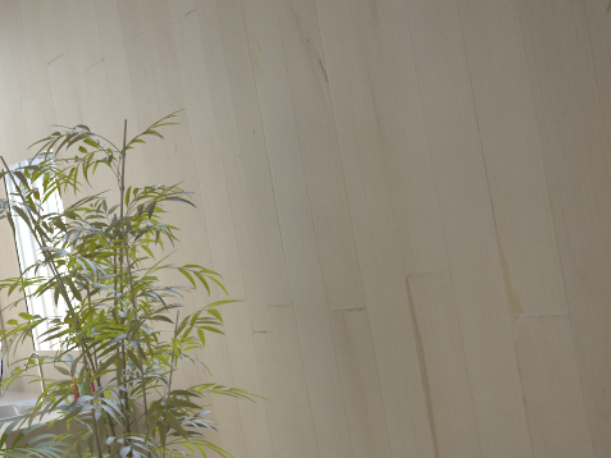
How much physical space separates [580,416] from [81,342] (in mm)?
1375

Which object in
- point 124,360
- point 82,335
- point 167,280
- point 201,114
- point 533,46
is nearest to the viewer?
point 533,46

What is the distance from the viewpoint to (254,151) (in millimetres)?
3455

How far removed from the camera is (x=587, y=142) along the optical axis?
2.38m

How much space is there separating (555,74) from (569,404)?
729 millimetres

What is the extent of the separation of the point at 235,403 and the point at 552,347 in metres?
1.50

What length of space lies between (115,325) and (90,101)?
135cm

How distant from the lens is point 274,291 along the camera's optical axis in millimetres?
3473

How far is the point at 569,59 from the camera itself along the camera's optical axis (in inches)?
94.0

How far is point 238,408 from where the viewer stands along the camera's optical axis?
3.76 meters

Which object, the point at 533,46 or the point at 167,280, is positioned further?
the point at 167,280

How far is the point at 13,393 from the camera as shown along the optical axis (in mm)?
5544

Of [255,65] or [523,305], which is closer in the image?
[523,305]

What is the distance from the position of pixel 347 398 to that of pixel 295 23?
3.51 feet

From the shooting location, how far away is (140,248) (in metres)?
4.20

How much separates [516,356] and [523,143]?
1.63 ft

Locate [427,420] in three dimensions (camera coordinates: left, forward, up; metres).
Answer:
(-0.32, 2.95, -0.50)

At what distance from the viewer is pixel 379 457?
3.14 metres

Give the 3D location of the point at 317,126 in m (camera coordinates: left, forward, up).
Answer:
(-0.03, 3.17, 0.29)

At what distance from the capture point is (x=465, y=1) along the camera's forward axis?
2.62 meters

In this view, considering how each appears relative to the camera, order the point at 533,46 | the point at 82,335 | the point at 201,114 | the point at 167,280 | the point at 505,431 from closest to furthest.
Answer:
1. the point at 533,46
2. the point at 505,431
3. the point at 82,335
4. the point at 201,114
5. the point at 167,280

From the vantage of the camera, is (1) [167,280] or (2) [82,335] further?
(1) [167,280]

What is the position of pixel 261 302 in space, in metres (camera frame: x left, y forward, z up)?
(0.14, 3.54, -0.23)
